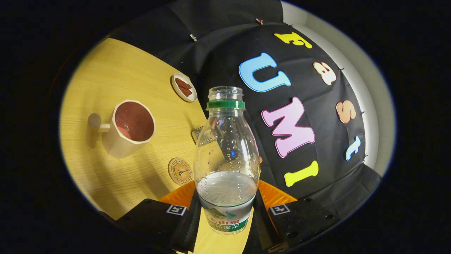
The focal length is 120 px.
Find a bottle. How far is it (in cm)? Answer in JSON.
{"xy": [226, 157], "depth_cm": 8.7}
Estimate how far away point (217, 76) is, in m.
0.706
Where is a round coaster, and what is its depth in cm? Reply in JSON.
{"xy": [179, 169], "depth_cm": 28.3}
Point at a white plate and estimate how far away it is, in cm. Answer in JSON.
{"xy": [180, 76], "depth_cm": 63.0}
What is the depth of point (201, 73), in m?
0.748
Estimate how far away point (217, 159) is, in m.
0.087
